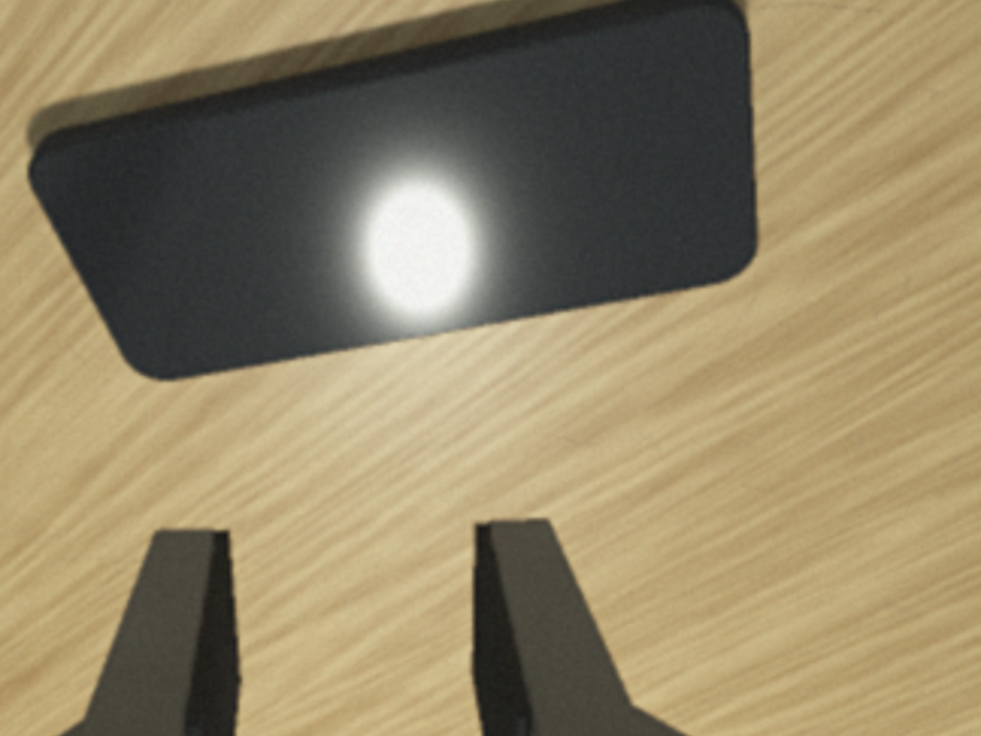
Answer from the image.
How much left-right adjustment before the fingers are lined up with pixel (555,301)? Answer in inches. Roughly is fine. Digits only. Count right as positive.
2
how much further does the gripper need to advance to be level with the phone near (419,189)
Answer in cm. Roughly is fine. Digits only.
11
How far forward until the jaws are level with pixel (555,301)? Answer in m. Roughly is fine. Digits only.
0.12
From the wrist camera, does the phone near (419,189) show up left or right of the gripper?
right
